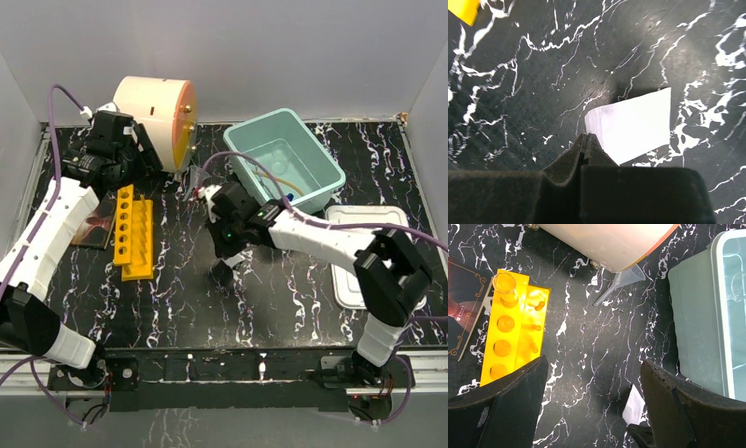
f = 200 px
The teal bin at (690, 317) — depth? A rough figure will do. 395 mm
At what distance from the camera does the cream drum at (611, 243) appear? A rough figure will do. 220 mm
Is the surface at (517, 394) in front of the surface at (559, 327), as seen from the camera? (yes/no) yes
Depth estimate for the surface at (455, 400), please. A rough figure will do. 74 mm
